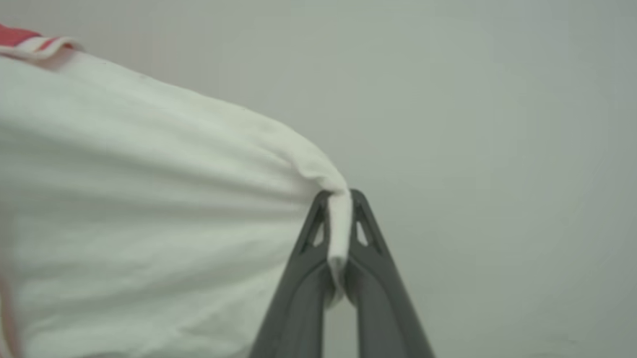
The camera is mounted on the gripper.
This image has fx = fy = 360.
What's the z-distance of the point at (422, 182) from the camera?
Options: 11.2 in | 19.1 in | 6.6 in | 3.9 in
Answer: 11.2 in
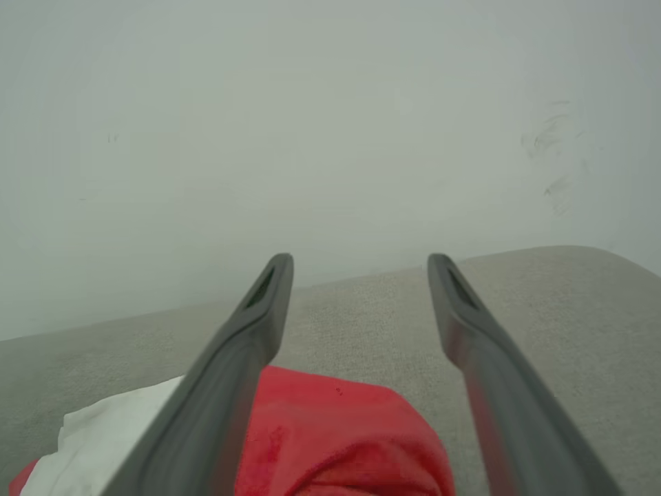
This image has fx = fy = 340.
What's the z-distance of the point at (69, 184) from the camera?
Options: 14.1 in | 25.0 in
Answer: 25.0 in
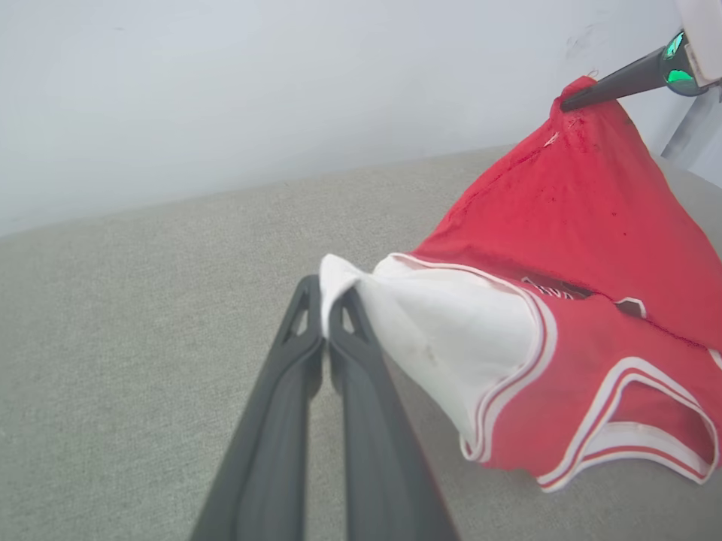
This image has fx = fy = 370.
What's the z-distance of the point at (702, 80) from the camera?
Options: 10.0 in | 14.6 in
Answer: 10.0 in
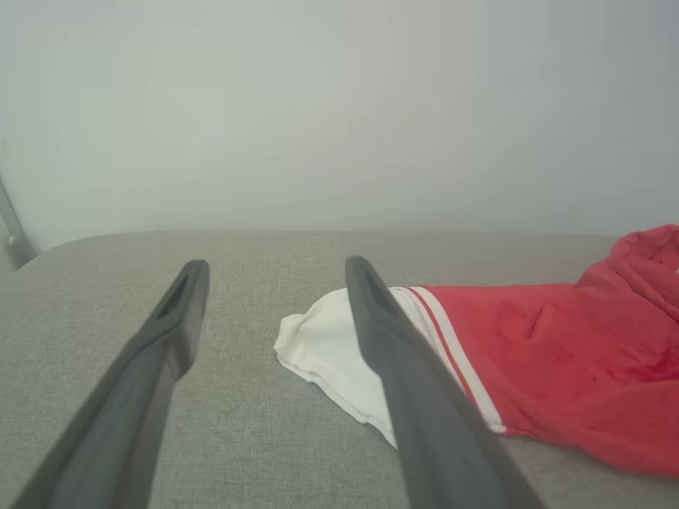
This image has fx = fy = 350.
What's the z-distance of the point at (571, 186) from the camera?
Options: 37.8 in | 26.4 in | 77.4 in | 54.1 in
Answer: 26.4 in
